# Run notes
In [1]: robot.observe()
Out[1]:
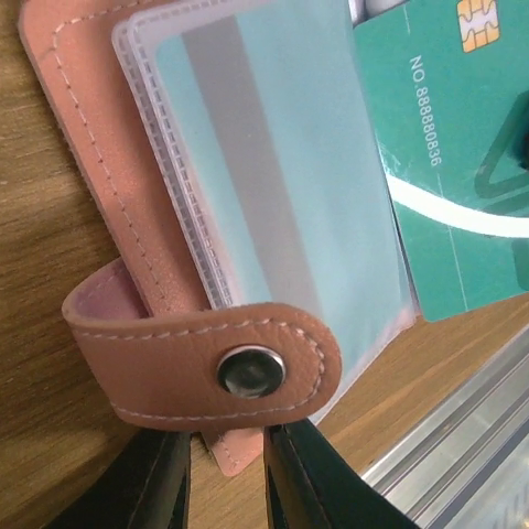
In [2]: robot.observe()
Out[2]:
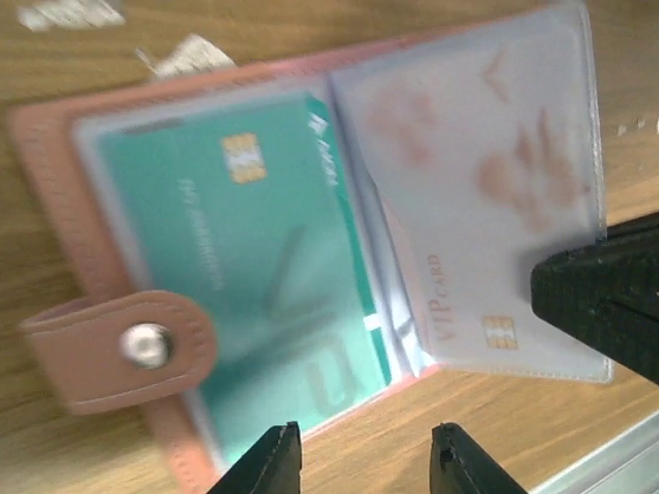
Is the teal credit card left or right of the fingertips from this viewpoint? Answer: left
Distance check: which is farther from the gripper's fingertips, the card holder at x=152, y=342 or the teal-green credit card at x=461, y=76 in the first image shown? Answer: the teal-green credit card
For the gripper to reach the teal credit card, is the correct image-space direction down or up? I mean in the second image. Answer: up
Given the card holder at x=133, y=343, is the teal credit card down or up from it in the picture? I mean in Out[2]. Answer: up
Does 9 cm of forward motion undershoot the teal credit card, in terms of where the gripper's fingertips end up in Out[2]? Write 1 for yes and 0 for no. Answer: 0
